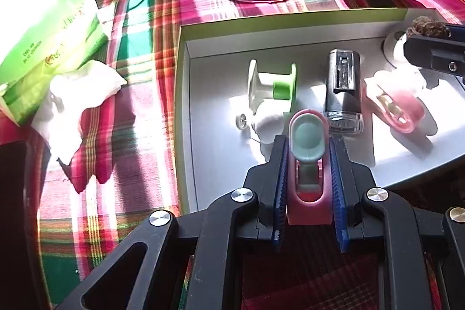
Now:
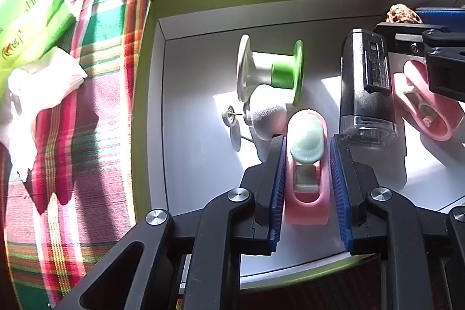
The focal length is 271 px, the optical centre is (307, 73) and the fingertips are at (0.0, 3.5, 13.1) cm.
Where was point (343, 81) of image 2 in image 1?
[326, 88]
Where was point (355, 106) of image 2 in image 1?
[332, 105]
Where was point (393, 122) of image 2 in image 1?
[358, 114]
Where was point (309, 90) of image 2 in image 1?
[301, 98]
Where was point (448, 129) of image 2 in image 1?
[411, 123]
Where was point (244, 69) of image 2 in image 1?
[253, 86]
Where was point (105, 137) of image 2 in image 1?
[141, 130]
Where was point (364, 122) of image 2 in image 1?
[335, 115]
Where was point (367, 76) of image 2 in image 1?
[336, 82]
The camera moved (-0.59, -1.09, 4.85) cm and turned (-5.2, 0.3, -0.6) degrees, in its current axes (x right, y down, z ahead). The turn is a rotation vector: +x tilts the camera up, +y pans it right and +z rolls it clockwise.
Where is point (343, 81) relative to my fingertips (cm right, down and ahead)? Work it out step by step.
Same point in image 1: (326, 88)
Lens distortion: small
Corrected for the turn = (326, 88) rotated by (5.2, -0.3, 0.6) degrees = (325, 64)
Shift in x = 325 - 343 = -18 px
Pixels from centre = 325 - 307 = 18 px
Depth = (focal length * move right - pixels from centre * move ahead) / shift = (271 * (-0.59) - 18 * 4.85) / (-18) = (-159.89 - 87.3) / (-18) = -247.19 / (-18) = 13.7 cm
Right of the camera = (x - centre x) * depth / focal length = (343 - 307) * 13.7 / 271 = 1.8 cm
Down from the camera = (y - centre y) * depth / focal length = (81 - 73) * 13.7 / 271 = 0.4 cm
From the fingertips = (right, down, depth) - fingertips = (1.8, 0.4, 13.7) - (0.0, 3.5, 13.1) = (1.8, -3.1, 0.6) cm
Between the fingers? no
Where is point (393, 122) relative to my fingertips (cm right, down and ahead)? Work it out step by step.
Same point in image 1: (358, 114)
Lens distortion: too large to triangulate
Estimated depth: about 12.6 cm
Right of the camera: about 4.2 cm
Down from the camera: about 2.4 cm
From the fingertips = (right, down, depth) - fingertips = (4.2, 2.4, 12.6) - (0.0, 3.5, 13.1) = (4.2, -1.1, -0.5) cm
Between the fingers? maybe
